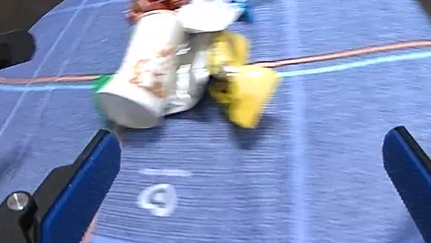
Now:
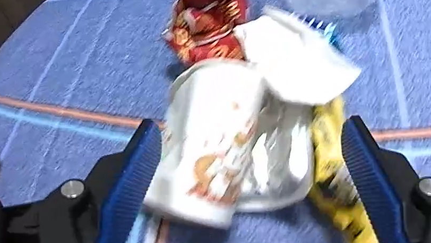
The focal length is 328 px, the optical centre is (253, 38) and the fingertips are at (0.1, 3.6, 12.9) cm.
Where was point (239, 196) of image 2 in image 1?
[165, 97]
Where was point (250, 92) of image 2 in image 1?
[169, 26]
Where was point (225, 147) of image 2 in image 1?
[152, 56]
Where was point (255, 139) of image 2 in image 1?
[177, 61]
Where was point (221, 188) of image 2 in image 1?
[148, 80]
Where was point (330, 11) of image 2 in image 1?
out of view
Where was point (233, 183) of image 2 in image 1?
[158, 80]
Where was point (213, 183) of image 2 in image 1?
[143, 78]
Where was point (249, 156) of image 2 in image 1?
[173, 71]
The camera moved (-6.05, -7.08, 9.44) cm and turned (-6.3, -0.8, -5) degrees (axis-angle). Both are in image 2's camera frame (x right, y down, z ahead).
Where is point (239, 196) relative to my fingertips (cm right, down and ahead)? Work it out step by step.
Same point in image 1: (165, 97)
Lens distortion: too large to triangulate
Depth by eye: about 16.3 cm
Right of the camera: about -0.8 cm
Down from the camera: about 8.5 cm
From the fingertips = (right, down, depth) - fingertips = (-0.8, 8.5, 16.3) - (0.1, 3.6, 12.9) = (-0.9, 4.9, 3.4) cm
Between the fingers? no
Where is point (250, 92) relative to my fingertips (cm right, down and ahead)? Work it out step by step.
Same point in image 1: (169, 26)
Lens distortion: small
Without the rotation = (169, 26) rotated by (6.3, 0.8, 5) degrees = (176, -17)
Shift in y = -17 - 92 = -109 px
Pixels from centre = -17 - 38 = -55 px
Depth = (focal length * move down - pixels from centre * move ahead) / shift = (328 * (-7.08) - (-55) * 9.44) / (-109) = (-2322.24 - (-519.2)) / (-109) = -1803.04 / (-109) = 16.5 cm
Right of the camera = (x - centre x) * depth / focal length = (250 - 253) * 16.5 / 328 = -0.2 cm
Down from the camera = (y - centre y) * depth / focal length = (92 - 38) * 16.5 / 328 = 2.7 cm
From the fingertips = (right, down, depth) - fingertips = (-0.2, 2.7, 16.5) - (0.1, 3.6, 12.9) = (-0.3, -0.9, 3.6) cm
Between the fingers? no
